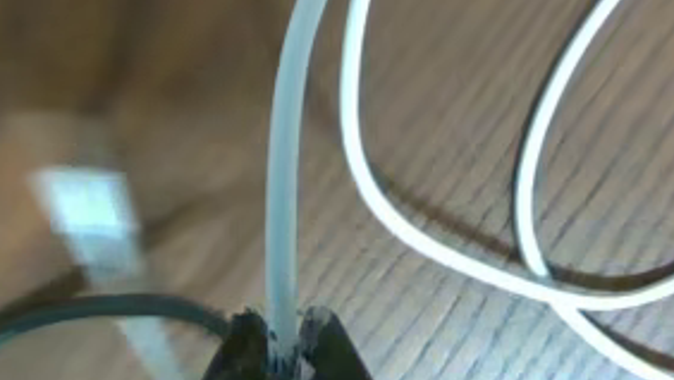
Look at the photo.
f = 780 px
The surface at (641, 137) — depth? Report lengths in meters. 0.165 m
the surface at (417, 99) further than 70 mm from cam yes
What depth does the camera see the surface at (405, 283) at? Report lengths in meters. 0.169 m
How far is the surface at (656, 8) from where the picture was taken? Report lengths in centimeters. 16.3 cm
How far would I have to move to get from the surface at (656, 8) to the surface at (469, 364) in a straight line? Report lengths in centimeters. 8.4 cm
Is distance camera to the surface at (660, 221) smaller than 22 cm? yes
